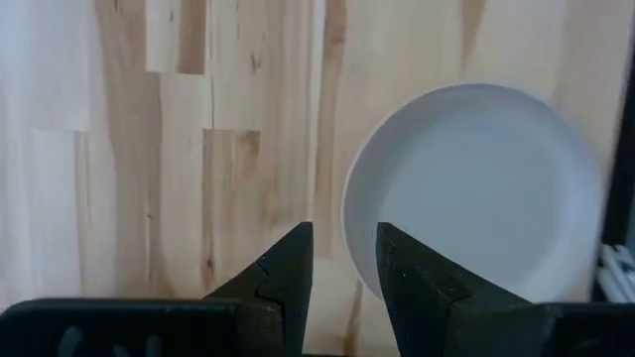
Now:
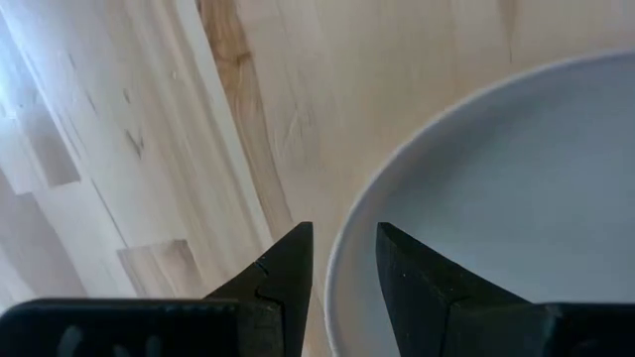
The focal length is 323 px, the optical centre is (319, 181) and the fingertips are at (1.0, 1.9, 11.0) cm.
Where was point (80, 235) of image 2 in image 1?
[181, 111]
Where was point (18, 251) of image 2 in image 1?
[120, 111]
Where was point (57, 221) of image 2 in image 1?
[167, 97]
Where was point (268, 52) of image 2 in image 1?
[353, 43]
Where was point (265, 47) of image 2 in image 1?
[352, 40]
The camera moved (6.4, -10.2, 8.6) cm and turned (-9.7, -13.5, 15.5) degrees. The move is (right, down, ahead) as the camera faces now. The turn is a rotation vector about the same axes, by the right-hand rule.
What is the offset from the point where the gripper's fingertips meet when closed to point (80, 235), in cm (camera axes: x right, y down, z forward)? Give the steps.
In image 1: (181, 111)
Lens distortion: small
Without the rotation = (181, 111) rotated by (9.7, 13.5, -15.5) degrees = (240, 88)
Shift in x = 240 - 80 = 160 px
Pixels from centre = 240 - 319 = -79 px
Depth = (focal length * move right - pixels from centre * move ahead) / shift = (323 * 6.4 - (-79) * 8.6) / 160 = (2067.2 - (-679.4)) / 160 = 2746.6 / 160 = 17.2 cm
Right of the camera ~ -12.9 cm
Down from the camera ~ 2.9 cm
Offset = (right, down, depth) - fingertips = (-12.9, 2.9, 17.2) - (1.0, 1.9, 11.0) = (-13.9, 1.0, 6.2) cm
Is that point where the fingertips would close? no
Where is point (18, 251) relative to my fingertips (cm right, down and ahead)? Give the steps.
In image 1: (120, 111)
Lens distortion: small
Without the rotation = (120, 111) rotated by (9.7, 13.5, -15.5) degrees = (191, 106)
Shift in x = 191 - 18 = 173 px
Pixels from centre = 191 - 319 = -128 px
Depth = (focal length * move right - pixels from centre * move ahead) / shift = (323 * 6.4 - (-128) * 8.6) / 173 = (2067.2 - (-1100.8)) / 173 = 3168 / 173 = 18.3 cm
Right of the camera ~ -17.3 cm
Down from the camera ~ 4.0 cm
Offset = (right, down, depth) - fingertips = (-17.3, 4.0, 18.3) - (1.0, 1.9, 11.0) = (-18.3, 2.1, 7.3) cm
Is that point where the fingertips would close? no
